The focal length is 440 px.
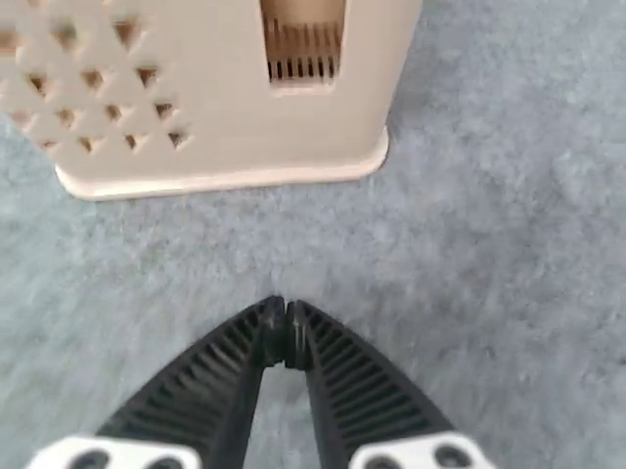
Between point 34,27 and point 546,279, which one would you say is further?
point 546,279

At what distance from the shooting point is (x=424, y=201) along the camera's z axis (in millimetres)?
190

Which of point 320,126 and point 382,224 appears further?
point 382,224

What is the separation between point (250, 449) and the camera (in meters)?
0.15

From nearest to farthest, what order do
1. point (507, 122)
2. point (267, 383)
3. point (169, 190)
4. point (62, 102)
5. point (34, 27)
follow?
1. point (34, 27)
2. point (62, 102)
3. point (267, 383)
4. point (169, 190)
5. point (507, 122)

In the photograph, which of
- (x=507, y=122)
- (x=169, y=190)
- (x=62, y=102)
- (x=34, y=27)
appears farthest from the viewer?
(x=507, y=122)

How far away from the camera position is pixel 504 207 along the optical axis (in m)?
0.19

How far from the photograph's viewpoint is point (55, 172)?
0.626ft

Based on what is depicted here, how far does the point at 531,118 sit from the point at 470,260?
0.08m

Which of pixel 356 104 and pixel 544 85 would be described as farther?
pixel 544 85

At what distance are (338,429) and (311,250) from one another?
10.2cm

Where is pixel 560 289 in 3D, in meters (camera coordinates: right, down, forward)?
(0.095, 0.022, 0.176)

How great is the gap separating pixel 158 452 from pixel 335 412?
33 millimetres

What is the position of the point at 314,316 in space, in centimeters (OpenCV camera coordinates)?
(-0.2, 2.2, 12.2)

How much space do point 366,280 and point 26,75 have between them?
0.13 meters

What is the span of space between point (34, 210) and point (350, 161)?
13.3 centimetres

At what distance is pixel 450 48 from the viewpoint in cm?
22.4

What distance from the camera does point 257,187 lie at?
7.51 inches

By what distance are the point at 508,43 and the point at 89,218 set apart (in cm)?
21.6

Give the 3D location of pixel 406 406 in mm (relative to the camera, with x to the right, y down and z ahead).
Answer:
(16, 34, 87)

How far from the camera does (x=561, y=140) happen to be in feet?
0.67

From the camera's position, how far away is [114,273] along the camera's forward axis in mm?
175

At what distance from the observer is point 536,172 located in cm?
19.7
